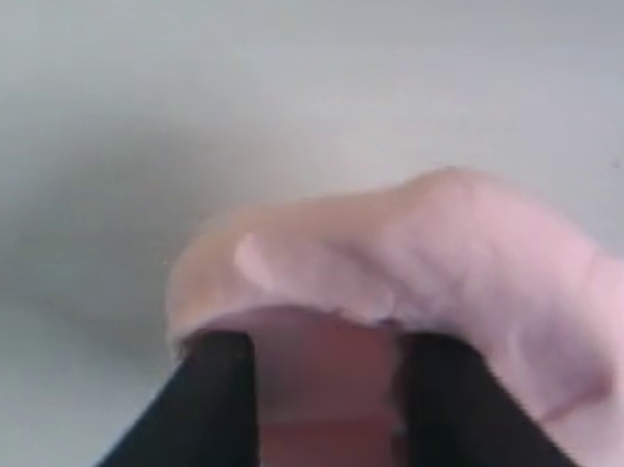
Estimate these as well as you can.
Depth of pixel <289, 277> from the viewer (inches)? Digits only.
4.6
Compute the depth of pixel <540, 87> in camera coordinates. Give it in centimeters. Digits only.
13.6
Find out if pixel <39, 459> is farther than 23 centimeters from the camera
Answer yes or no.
no
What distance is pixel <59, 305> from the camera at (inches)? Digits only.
6.2
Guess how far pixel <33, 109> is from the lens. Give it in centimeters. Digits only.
14.5
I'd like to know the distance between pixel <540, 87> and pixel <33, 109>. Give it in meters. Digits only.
0.073
